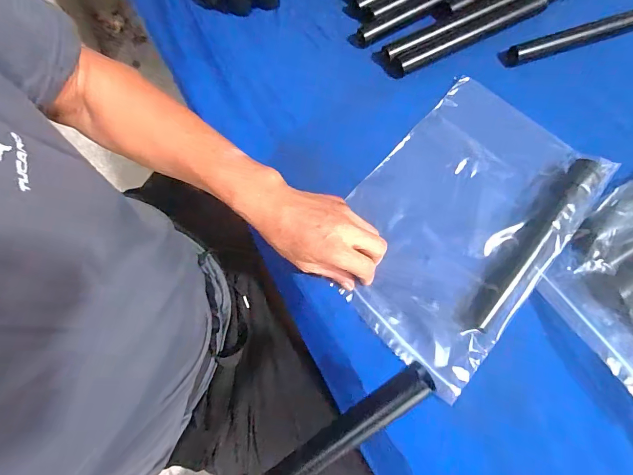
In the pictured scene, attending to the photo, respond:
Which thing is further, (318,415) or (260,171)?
(318,415)

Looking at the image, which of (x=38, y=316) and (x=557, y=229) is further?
(x=557, y=229)

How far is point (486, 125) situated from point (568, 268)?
0.639ft

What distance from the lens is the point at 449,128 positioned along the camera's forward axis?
441 millimetres

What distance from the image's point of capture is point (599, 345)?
12.82 inches

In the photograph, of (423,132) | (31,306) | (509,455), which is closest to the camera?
(31,306)

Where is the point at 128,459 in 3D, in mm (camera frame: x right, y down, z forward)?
(-172, 204, 340)

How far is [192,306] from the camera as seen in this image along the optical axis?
0.407 meters

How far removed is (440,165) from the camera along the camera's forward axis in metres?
0.428

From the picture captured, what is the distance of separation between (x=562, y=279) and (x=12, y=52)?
0.506m

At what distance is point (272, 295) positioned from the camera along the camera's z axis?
0.525 m

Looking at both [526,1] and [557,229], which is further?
[526,1]

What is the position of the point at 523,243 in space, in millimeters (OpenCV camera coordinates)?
(227, 7, 376)

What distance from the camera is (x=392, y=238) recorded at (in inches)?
15.92

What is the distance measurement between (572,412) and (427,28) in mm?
483

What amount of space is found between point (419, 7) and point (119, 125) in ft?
1.335

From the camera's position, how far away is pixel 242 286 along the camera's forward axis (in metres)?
0.513

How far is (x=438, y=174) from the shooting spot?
16.74 inches

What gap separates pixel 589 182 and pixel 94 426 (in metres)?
0.508

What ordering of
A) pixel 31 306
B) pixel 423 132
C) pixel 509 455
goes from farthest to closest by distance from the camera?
pixel 423 132, pixel 509 455, pixel 31 306

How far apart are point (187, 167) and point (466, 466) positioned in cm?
41.1

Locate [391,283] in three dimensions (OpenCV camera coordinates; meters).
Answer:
(0.084, 0.051, 0.391)

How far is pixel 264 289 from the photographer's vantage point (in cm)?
52.4
